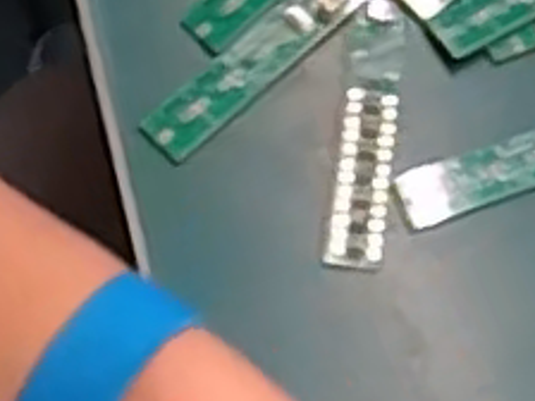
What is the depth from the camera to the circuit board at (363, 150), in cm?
41.2
